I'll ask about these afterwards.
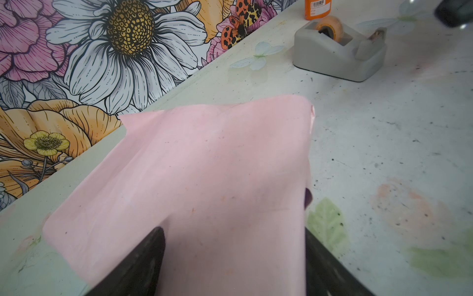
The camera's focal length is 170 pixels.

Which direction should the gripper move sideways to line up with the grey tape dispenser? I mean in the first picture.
right
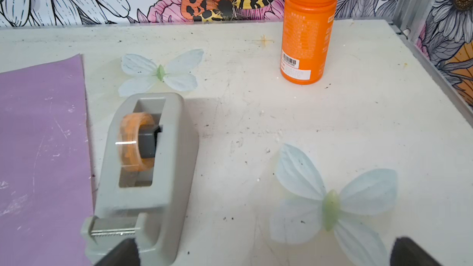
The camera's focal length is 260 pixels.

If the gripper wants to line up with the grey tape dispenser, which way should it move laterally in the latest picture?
left
